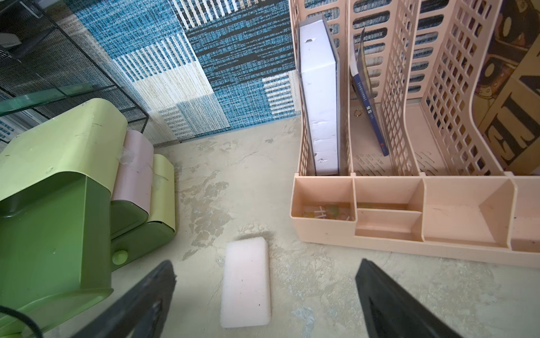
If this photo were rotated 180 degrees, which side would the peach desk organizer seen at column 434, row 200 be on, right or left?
left
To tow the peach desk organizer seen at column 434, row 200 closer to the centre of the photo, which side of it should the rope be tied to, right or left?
left
